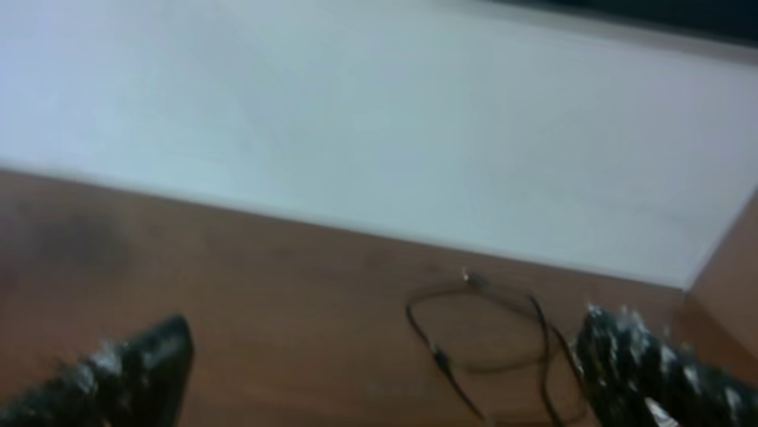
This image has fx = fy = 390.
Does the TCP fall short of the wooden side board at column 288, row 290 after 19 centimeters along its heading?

Yes

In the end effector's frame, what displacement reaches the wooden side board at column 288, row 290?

Left: 11.5 centimeters; down: 22.7 centimeters; forward: 33.7 centimeters

